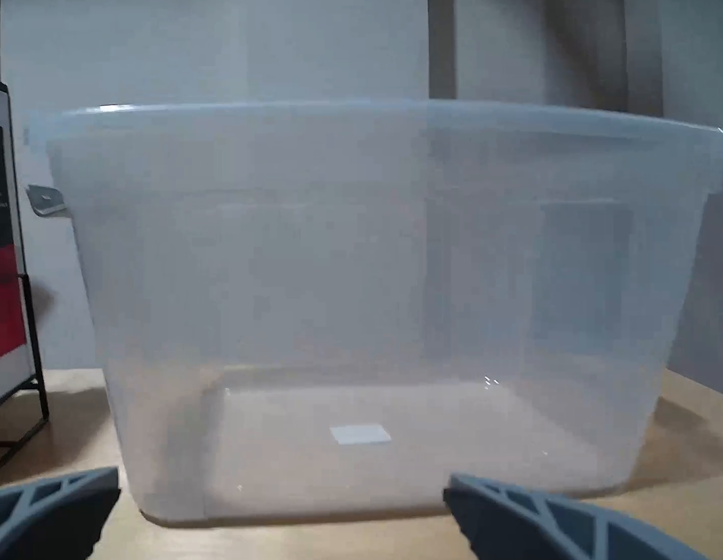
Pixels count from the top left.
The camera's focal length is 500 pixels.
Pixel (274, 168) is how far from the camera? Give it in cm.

22.1 centimetres

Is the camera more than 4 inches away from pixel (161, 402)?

yes

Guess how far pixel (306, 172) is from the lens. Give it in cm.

22.5 centimetres

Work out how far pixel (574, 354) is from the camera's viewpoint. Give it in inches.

11.2 inches

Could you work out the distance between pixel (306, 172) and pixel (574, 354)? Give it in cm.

18.0 centimetres

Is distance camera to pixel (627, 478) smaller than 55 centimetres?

yes

